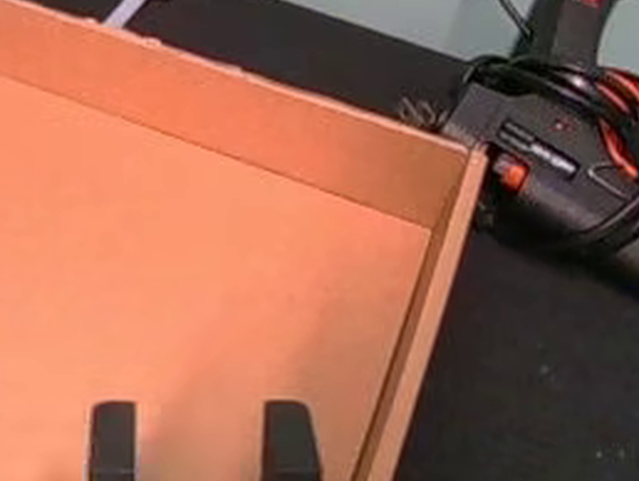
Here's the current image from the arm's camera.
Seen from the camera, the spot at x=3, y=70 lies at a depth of 36 cm.
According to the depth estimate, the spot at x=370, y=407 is 30 cm from the camera.
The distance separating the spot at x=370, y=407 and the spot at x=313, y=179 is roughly 9 cm.
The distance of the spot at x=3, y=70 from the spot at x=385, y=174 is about 15 cm.
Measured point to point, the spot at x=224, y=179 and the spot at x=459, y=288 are 9 cm apart.
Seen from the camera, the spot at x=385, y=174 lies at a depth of 34 cm.
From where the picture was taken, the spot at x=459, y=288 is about 34 cm away.
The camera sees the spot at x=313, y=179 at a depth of 35 cm.
